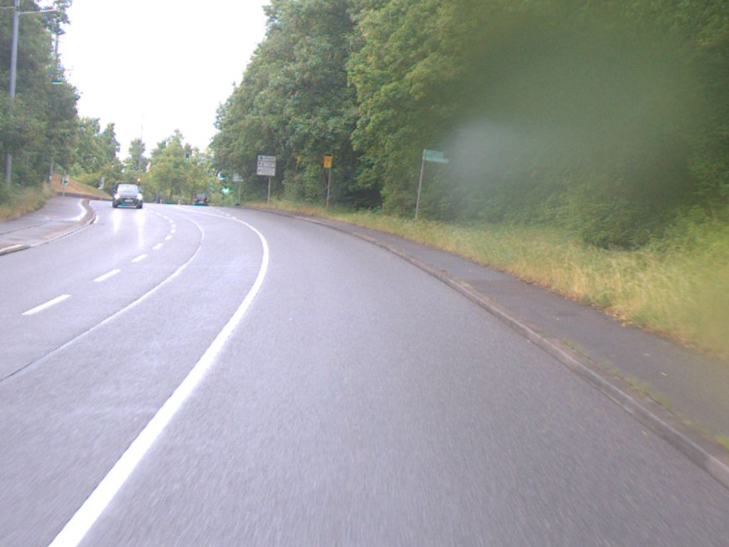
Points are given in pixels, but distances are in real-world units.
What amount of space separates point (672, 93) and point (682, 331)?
35.3ft

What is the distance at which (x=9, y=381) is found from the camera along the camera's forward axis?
1051 cm

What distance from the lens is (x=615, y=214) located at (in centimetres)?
2636

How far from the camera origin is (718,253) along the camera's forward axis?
21.0m

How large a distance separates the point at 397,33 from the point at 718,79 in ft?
82.1

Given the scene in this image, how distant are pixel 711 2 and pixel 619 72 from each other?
2819 millimetres

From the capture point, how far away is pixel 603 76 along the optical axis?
77.4ft

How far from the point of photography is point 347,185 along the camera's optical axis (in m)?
73.1

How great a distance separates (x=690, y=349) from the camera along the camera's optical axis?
1221 cm

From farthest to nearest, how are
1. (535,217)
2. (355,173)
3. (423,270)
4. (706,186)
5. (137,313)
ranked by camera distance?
(355,173) > (535,217) > (423,270) > (706,186) > (137,313)

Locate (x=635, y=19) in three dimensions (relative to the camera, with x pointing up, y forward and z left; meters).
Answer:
(4.71, 24.69, -5.28)

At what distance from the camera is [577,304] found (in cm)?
1741

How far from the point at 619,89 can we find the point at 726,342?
515 inches

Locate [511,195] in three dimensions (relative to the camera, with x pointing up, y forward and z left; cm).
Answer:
(259, 4482, -516)

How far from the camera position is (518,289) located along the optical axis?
19.5 metres

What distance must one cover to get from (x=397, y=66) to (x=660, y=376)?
39.4m

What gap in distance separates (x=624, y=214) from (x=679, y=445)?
1867 centimetres

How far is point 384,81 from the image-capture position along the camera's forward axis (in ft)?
161

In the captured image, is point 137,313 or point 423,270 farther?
point 423,270

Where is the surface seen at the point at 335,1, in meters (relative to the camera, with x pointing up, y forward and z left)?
(14.56, 72.02, 1.64)

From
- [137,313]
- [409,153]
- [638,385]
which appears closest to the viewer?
[638,385]

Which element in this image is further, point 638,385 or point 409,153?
point 409,153

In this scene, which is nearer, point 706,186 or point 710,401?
point 710,401
